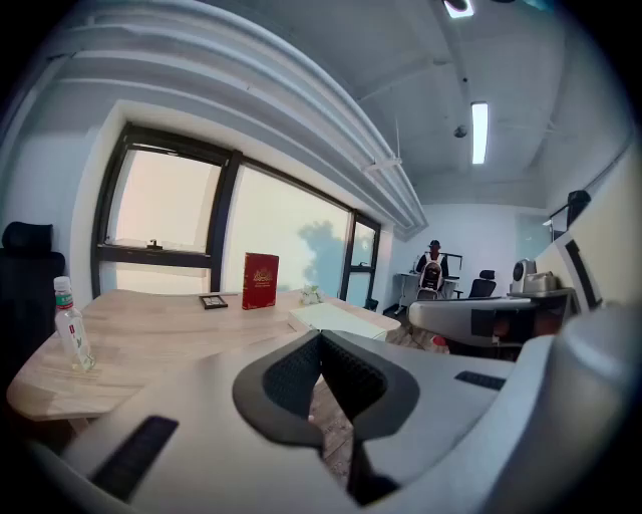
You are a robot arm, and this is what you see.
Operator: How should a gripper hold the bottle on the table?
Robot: Gently around the middle, keeping it upright.
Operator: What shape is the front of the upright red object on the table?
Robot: It is a rectangle, taller than it is wide.
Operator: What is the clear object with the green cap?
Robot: It is a plastic bottle.
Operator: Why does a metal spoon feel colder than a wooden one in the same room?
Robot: Metal carries heat away from your hand faster than wood does.
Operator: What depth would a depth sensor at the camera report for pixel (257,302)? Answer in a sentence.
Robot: In camera coordinates, pixel (257,302) has a depth of 0.69 meters.
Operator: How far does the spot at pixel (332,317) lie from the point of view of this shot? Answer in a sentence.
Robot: Relative to the camera, the spot at pixel (332,317) sits at a depth of 0.58 meters.
